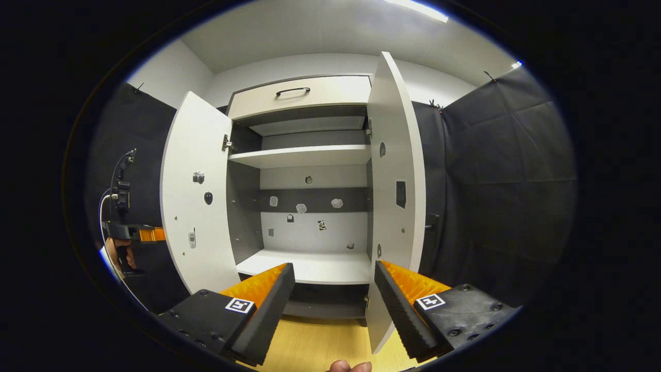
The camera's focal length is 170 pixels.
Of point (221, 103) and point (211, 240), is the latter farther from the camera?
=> No
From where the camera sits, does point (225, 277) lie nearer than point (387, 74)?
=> No
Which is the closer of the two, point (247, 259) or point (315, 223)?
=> point (247, 259)
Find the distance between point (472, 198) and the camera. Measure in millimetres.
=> 697
